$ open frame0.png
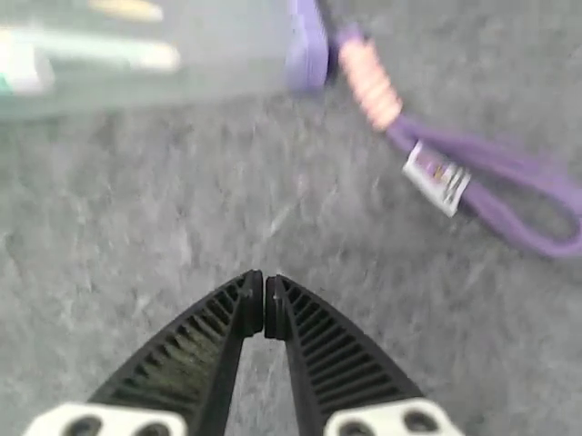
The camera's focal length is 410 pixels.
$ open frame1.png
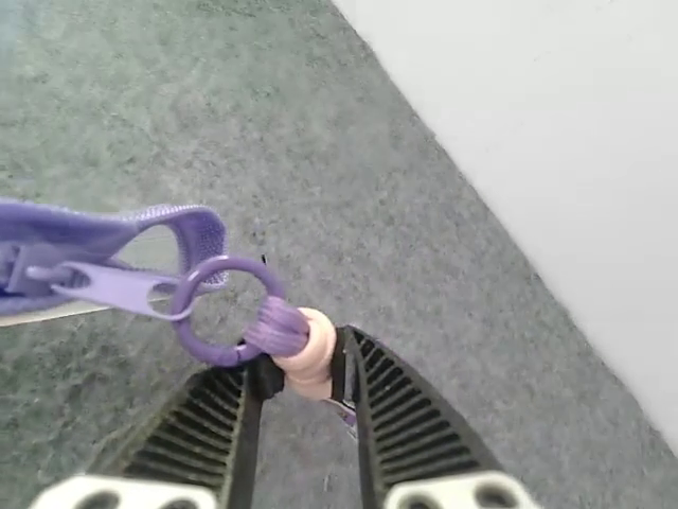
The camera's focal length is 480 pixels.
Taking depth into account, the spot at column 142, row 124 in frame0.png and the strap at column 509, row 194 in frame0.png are 0.17 m apart.
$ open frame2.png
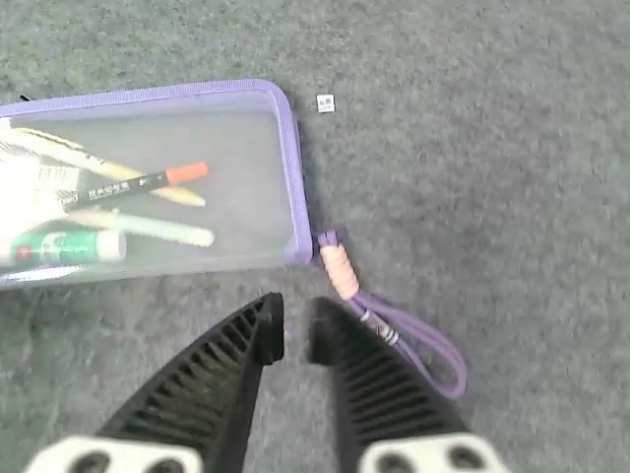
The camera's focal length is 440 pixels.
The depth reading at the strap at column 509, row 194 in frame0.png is 0.18 m.
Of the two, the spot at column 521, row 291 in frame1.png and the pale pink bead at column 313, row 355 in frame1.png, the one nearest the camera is the pale pink bead at column 313, row 355 in frame1.png.
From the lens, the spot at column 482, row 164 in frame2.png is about 0.34 m away.
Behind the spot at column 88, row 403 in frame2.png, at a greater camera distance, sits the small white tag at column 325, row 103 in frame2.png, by 0.06 m.
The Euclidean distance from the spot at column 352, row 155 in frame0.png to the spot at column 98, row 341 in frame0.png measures 0.13 m.
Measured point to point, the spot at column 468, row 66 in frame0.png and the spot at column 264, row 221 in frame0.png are 0.13 m apart.
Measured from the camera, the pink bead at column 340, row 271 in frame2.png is 0.29 m away.
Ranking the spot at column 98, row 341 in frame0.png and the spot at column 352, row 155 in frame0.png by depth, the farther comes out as the spot at column 352, row 155 in frame0.png.
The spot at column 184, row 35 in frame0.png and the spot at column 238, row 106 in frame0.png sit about 0.05 m from each other.
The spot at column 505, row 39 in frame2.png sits 0.36 m from the camera.
